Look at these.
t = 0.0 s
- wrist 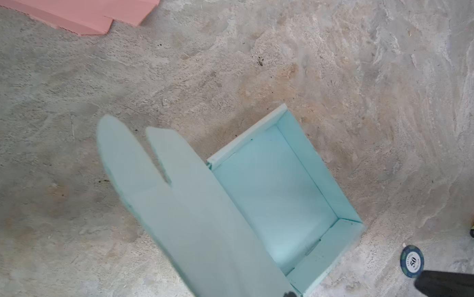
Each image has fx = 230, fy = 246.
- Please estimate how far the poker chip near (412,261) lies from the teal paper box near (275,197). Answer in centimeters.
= 21.8
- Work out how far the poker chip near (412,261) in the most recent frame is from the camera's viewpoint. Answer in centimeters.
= 28.3
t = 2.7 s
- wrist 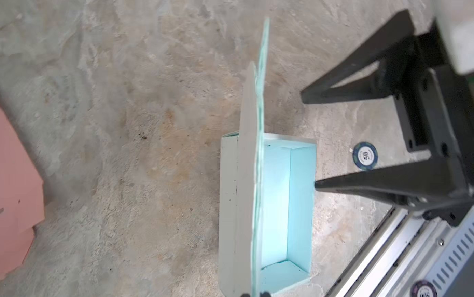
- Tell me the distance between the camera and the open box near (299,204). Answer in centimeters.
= 26.2
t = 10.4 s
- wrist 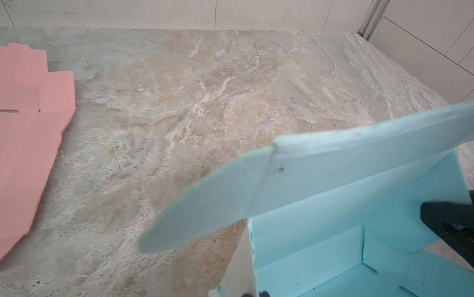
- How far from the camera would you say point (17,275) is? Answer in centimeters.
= 17.0
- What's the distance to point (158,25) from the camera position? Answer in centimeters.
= 48.4
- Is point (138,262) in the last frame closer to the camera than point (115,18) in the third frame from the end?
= Yes.
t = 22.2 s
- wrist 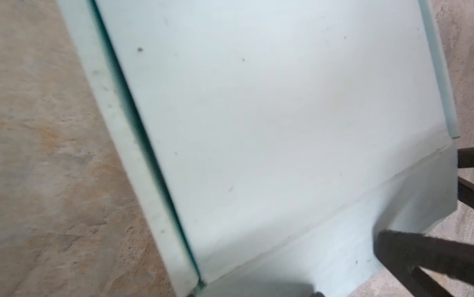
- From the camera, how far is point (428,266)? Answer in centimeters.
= 7.9
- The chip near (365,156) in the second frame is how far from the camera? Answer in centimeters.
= 33.6
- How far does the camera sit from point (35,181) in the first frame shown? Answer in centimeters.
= 21.8
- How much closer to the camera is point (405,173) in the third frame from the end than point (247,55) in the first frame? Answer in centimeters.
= 16.8
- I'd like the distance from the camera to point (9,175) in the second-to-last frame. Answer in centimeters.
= 22.0
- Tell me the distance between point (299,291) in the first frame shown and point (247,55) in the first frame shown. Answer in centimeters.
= 25.5
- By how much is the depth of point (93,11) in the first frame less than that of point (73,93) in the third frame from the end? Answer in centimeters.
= 6.7
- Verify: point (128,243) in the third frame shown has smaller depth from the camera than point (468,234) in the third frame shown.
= No.
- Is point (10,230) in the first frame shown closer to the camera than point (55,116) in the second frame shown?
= Yes.
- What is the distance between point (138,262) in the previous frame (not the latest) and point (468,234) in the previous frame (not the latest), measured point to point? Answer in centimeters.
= 23.4
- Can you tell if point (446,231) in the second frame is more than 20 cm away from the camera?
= Yes.
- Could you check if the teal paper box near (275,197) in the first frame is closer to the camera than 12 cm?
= No.
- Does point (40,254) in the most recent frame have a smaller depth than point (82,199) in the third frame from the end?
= Yes.
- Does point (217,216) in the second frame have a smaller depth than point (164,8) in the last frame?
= No.
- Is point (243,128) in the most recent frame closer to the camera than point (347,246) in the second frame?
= Yes.
